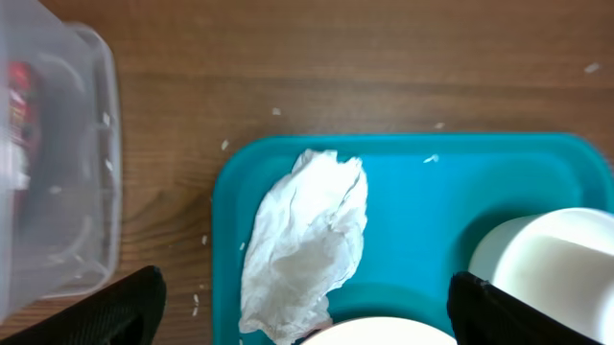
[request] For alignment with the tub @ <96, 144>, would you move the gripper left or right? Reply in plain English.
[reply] Aligning the TCP with the tub @ <96, 144> requires a shift to the left.
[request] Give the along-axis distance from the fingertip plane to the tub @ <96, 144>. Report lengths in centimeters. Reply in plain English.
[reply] The axial distance from the jaws to the tub @ <96, 144> is 14.2 centimeters.
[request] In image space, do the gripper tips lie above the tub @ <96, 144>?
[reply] No.
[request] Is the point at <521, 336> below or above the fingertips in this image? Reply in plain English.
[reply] The point at <521, 336> appears below the fingertips in the image.
